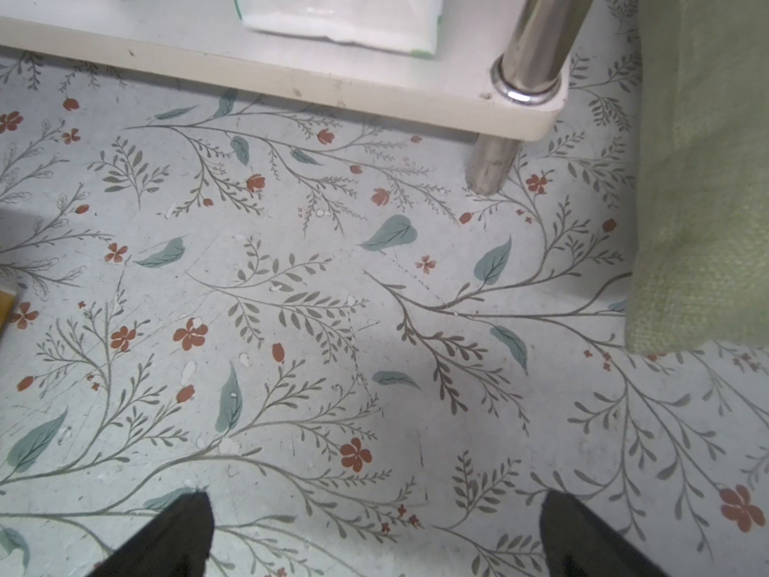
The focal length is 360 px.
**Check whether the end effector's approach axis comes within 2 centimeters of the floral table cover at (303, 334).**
No.

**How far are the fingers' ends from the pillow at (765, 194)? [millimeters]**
~152 millimeters.

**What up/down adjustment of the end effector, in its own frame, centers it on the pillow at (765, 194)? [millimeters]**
69 millimeters up.

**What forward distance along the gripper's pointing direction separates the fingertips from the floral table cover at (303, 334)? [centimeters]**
~10.6 centimeters.

